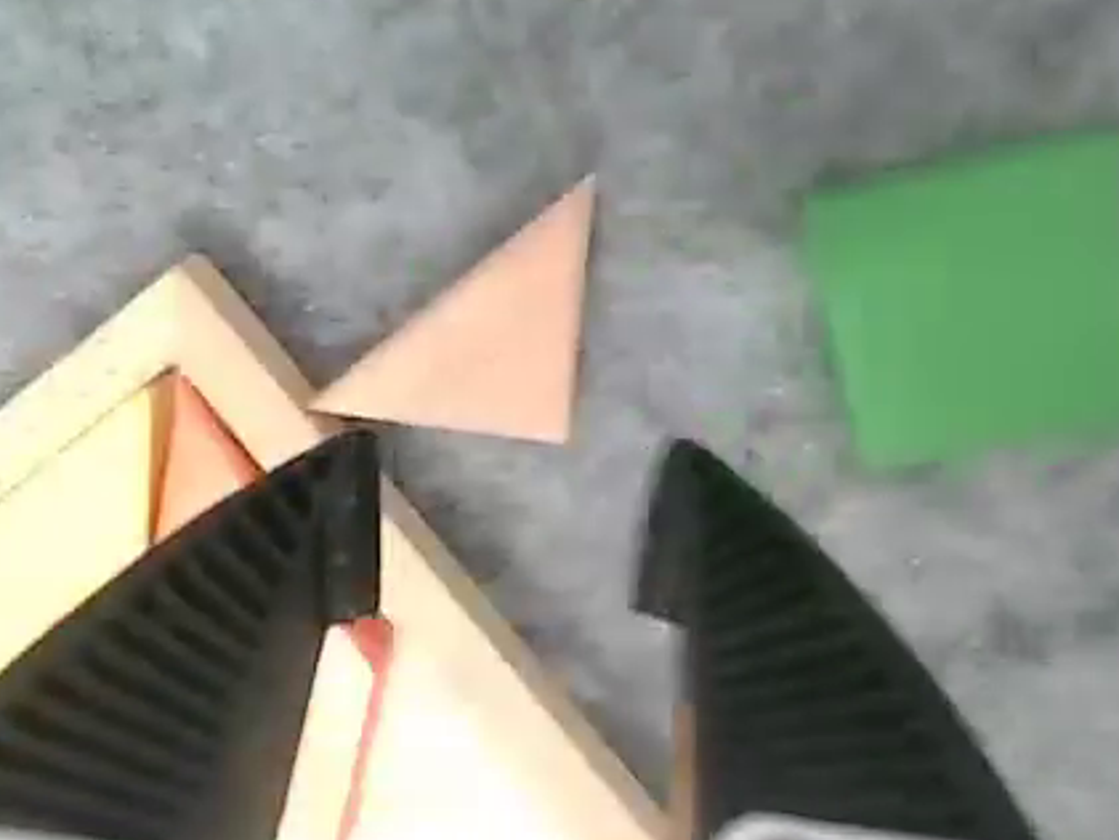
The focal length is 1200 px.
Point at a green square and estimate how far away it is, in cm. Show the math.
Position in the image: (982, 296)
Edges: (960, 159), (1001, 446)
Size in pixels = √((1001 − 960)² + (446 − 159)²) = 290 px
Real size ≈ 3.7 cm
Depth = focal length × real size ÷ size in pixels = 1200 × 3.7 ÷ 290 = 15.3 cm
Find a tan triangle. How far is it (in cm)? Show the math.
Position in the image: (477, 349)
Edges: (449, 289), (567, 433)
Size in pixels = √((567 − 449)² + (433 − 289)²) = 186 px
Real size ≈ 2.5 cm
Depth = focal length × real size ÷ size in pixels = 1200 × 2.5 ÷ 186 = 16.1 cm
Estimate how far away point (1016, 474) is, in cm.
15.7
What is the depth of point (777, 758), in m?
0.085
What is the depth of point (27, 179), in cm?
16.6
